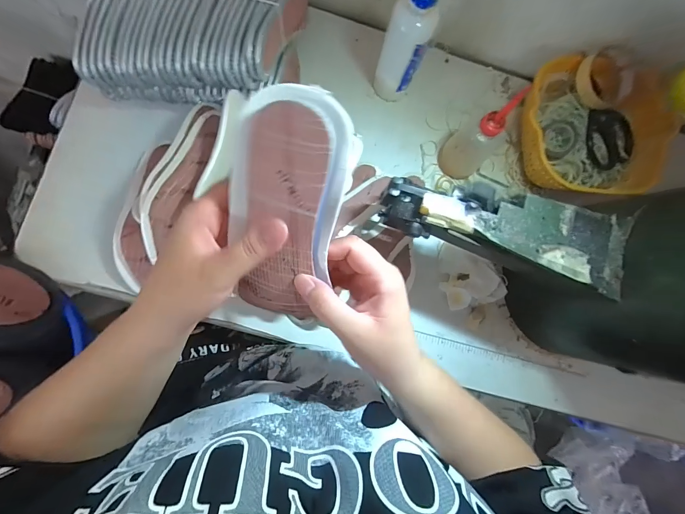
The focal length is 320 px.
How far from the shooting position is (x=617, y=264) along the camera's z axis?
0.324 metres

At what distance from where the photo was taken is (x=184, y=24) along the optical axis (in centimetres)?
35.4

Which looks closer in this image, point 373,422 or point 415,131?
point 373,422

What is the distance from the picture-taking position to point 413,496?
194mm

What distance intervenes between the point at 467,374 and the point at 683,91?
19.64 inches

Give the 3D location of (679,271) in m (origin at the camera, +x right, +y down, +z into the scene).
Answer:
(0.355, 0.015, 0.332)

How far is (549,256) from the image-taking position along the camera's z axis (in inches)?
12.68

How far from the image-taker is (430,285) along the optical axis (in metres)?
0.495

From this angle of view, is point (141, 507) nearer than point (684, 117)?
Yes

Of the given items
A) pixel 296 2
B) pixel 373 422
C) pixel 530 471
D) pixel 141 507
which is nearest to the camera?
pixel 141 507

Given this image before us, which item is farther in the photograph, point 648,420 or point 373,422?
point 648,420

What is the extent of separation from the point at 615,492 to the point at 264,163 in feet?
5.875

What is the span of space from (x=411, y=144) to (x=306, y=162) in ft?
1.166

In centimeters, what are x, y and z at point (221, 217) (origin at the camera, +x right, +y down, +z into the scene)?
(-9.1, -3.0, 23.8)

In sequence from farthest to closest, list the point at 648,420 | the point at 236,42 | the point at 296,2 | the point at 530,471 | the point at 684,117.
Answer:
1. the point at 648,420
2. the point at 684,117
3. the point at 296,2
4. the point at 236,42
5. the point at 530,471

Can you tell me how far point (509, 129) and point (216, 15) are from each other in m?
0.459

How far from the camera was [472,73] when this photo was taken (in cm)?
53.3

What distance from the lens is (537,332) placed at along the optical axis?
501 mm

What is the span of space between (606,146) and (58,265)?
0.825 m

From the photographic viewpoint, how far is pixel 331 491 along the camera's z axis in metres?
0.204

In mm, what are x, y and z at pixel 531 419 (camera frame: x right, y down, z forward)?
(730, 626, 1221)

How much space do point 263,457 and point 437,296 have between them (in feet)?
1.181

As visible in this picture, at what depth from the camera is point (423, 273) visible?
49.2cm
